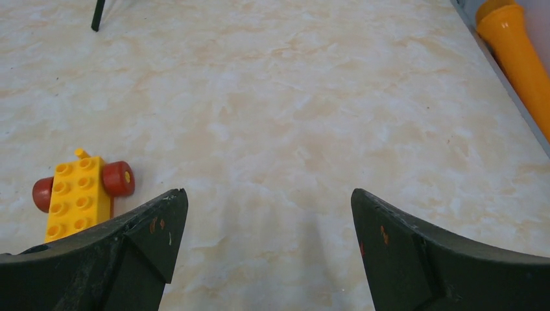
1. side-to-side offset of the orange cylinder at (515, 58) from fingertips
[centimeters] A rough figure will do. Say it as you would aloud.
twenty-nine centimetres to the right
